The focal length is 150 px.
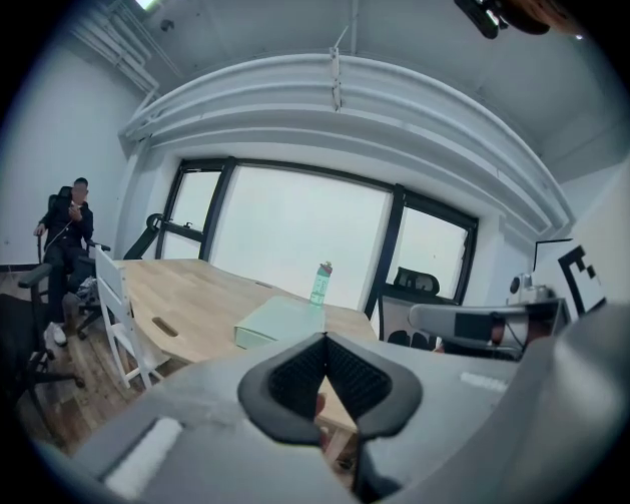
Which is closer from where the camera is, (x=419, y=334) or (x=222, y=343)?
(x=222, y=343)

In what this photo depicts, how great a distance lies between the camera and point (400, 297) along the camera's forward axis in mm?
868

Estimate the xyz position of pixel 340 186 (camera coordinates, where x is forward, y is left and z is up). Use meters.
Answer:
(1.264, -0.220, 0.579)

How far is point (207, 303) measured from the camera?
524 mm

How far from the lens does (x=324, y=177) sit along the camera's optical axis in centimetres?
128.7

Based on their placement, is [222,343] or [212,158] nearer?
[222,343]

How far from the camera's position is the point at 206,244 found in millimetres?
1364

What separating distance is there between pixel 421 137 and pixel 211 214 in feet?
6.394

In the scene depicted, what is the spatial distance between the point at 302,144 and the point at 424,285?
4.354 feet

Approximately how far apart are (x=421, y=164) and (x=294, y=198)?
1060mm

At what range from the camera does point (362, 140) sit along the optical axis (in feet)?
3.019

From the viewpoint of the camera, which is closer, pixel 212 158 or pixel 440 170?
pixel 440 170

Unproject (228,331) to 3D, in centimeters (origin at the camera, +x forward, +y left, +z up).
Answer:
(40.9, 27.4, -25.0)

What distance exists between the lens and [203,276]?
79.0 centimetres

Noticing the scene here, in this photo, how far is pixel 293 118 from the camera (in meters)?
0.959

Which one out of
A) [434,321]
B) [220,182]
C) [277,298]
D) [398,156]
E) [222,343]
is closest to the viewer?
[434,321]

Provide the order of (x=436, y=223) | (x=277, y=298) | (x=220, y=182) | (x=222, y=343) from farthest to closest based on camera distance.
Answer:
1. (x=220, y=182)
2. (x=436, y=223)
3. (x=277, y=298)
4. (x=222, y=343)

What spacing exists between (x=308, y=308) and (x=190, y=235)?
1.660 meters

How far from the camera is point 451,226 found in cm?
108.4

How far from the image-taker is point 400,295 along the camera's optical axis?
0.872 metres

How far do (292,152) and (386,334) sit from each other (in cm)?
148.7

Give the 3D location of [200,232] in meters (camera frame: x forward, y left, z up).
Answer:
(1.413, 1.239, 0.209)

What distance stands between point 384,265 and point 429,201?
0.704 meters
